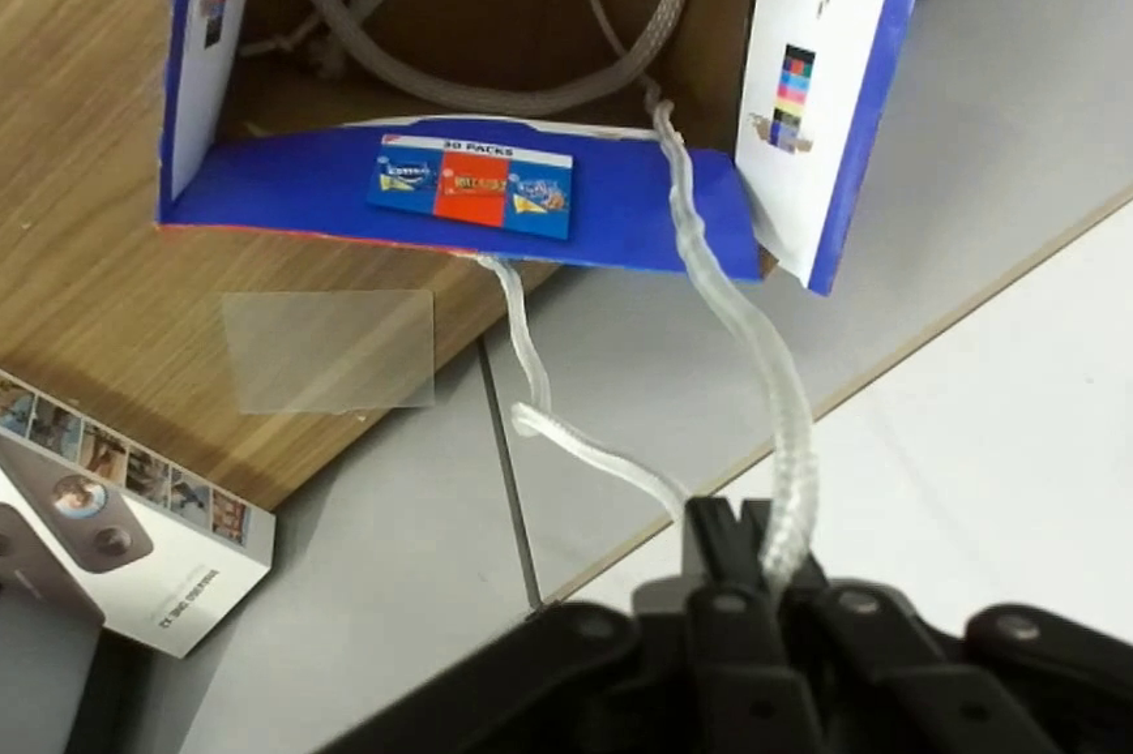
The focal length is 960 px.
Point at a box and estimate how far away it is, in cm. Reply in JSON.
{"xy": [13, 495], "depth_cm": 59.5}
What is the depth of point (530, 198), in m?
0.39
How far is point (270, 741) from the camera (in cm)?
57.4
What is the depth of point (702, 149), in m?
0.46
